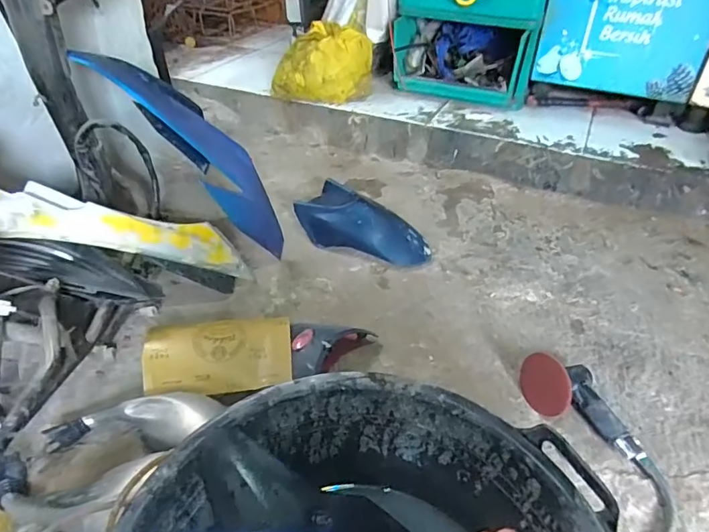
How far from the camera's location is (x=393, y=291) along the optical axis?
1.022 metres

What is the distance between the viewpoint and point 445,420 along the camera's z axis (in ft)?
1.828

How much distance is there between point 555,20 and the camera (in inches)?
50.80

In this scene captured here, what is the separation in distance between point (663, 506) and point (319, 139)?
46.89 inches

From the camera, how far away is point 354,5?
1.438 metres

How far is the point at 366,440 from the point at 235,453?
16.1cm

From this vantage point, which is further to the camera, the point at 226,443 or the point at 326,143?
the point at 326,143

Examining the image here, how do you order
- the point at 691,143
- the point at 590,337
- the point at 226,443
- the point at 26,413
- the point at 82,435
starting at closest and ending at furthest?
the point at 226,443, the point at 26,413, the point at 82,435, the point at 590,337, the point at 691,143

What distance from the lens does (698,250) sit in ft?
3.582

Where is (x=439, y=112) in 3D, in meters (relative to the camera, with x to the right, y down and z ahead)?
(0.237, -0.426, 1.395)

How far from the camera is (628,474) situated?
708 millimetres

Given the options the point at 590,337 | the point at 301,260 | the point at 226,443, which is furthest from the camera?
the point at 301,260

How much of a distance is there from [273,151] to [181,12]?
84.5 cm

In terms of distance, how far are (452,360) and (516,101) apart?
858mm

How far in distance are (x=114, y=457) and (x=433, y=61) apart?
1.259 meters

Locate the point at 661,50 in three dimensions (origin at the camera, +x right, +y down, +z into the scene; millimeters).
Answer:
(748, -526, 1229)

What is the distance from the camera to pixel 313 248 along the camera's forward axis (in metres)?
1.093

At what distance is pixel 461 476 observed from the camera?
0.573m

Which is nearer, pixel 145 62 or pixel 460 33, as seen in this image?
pixel 145 62

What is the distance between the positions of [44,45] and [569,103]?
4.157 feet

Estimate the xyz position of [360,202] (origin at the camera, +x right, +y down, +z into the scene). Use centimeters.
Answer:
(1.2, -13.9, 110.5)

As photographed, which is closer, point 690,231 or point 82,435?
point 82,435

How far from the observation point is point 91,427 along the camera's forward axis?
2.441 ft
